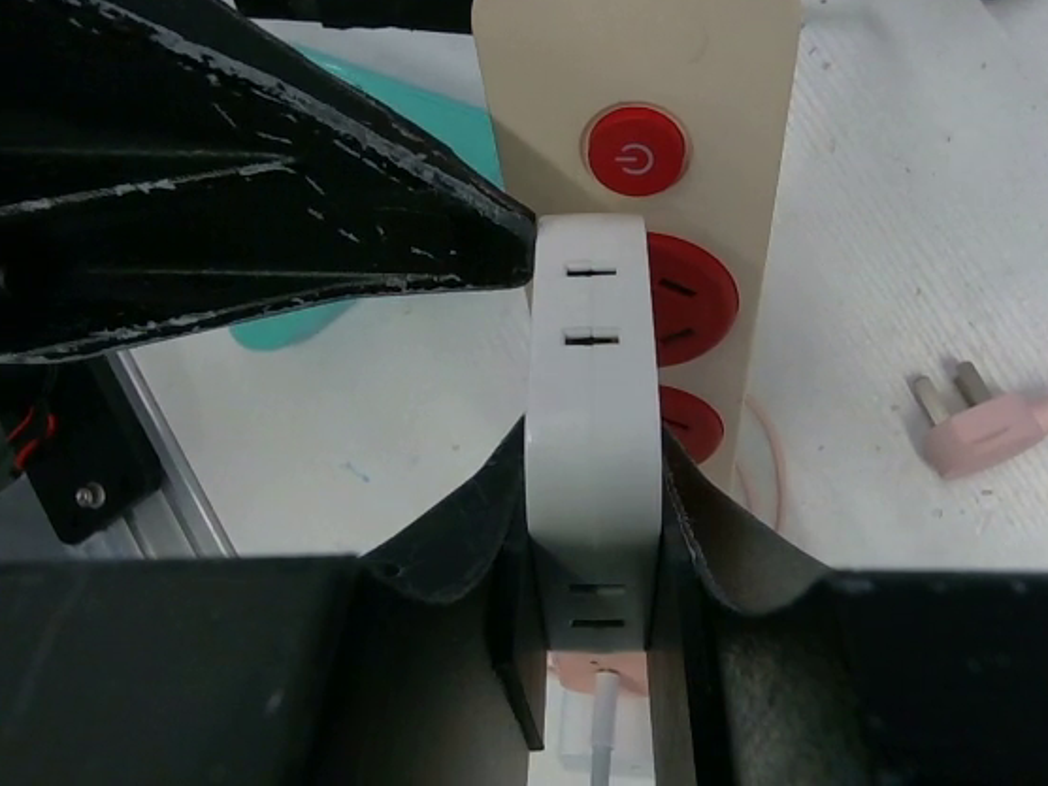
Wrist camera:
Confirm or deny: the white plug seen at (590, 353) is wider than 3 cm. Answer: no
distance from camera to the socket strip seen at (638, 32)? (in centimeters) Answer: 10 cm
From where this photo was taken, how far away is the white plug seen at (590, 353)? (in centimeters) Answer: 10 cm
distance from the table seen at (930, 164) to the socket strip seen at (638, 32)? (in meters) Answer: 0.21 m
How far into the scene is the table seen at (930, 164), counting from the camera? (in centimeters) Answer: 27 cm
